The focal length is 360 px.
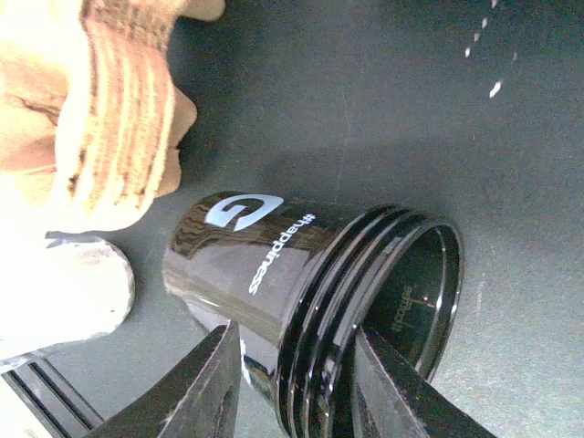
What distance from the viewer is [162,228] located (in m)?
0.24

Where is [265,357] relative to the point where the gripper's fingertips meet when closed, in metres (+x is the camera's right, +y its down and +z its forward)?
(-0.008, 0.005, 0.006)

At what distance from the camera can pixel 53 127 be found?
0.672 ft

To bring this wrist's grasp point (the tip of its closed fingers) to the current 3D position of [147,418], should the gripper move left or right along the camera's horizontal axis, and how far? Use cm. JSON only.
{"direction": "left", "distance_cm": 2.2}

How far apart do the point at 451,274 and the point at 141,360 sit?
22.4 cm

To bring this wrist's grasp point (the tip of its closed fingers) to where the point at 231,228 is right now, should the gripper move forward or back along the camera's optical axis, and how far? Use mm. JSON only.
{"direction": "forward", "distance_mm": 37}

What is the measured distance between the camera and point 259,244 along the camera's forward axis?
0.12 meters

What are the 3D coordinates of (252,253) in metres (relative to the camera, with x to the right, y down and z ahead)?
(-0.013, 0.010, 0.118)

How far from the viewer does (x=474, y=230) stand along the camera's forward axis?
0.512ft

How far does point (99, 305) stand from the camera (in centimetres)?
23.8

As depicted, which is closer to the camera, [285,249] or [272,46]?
[285,249]

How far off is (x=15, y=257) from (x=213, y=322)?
167 mm

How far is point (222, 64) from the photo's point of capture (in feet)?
0.70

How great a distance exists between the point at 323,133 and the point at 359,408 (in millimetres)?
136

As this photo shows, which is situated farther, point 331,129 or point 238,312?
point 331,129

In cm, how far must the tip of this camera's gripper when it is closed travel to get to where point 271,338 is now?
0.8

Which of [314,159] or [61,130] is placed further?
[314,159]

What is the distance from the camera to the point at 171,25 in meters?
0.17

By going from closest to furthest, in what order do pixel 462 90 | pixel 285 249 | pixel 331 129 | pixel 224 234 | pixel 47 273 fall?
pixel 285 249 → pixel 224 234 → pixel 462 90 → pixel 331 129 → pixel 47 273

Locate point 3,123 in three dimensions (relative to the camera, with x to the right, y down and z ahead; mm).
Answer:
(-156, -53, 190)

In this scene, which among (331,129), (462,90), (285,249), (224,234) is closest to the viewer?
(285,249)

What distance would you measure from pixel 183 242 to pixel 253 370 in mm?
62

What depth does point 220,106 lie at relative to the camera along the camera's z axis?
21.5cm

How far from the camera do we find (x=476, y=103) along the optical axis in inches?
6.03

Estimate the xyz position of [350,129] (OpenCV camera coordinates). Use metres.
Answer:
(0.029, -0.046, 0.179)

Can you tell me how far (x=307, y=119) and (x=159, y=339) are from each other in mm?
181
